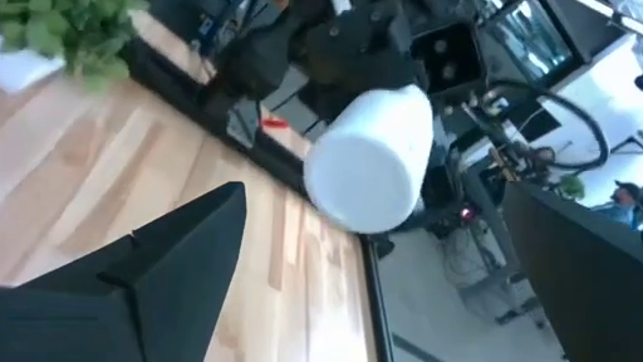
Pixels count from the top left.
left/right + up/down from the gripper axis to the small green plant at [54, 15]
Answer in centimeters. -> left: 25.6 centimeters; up: 2.8 centimeters
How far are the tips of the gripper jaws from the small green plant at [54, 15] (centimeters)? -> 36.4 centimeters
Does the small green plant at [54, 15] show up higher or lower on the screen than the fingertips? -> higher
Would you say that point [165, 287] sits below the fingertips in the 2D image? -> yes
